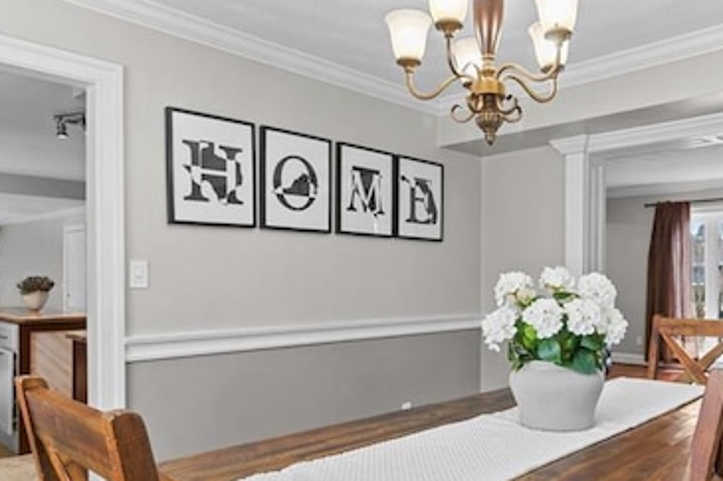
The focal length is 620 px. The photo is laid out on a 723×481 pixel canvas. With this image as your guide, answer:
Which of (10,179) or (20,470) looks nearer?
(20,470)

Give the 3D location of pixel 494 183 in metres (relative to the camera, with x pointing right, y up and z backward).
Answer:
(0.92, 0.39, -4.17)

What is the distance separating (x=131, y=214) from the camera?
278 cm

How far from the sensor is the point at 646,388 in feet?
6.88

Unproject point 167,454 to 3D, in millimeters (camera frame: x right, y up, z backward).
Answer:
(-832, -947, -2810)

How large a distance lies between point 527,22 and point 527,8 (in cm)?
14

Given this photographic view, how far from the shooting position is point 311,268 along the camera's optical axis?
3.35 metres

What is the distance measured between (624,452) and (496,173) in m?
2.96

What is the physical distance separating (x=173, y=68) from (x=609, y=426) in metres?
2.37

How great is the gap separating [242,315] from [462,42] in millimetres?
1678

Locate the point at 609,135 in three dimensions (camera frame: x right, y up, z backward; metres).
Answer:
(1.46, 0.62, -3.51)

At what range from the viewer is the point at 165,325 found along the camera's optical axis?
2.84 meters

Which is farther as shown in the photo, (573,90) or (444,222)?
(444,222)

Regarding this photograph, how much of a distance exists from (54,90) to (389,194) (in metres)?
2.03

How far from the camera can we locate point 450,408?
1939 mm

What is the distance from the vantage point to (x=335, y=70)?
3.42 meters

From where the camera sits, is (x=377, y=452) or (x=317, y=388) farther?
(x=317, y=388)

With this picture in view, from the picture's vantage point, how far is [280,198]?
3236 millimetres

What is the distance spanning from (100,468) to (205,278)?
7.28 ft

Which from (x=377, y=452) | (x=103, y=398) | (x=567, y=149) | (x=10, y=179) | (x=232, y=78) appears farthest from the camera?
(x=10, y=179)

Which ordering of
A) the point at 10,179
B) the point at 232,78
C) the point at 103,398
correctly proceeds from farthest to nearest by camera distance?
the point at 10,179
the point at 232,78
the point at 103,398

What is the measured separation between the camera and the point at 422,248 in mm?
3864

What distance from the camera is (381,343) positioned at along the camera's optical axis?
3.63 m
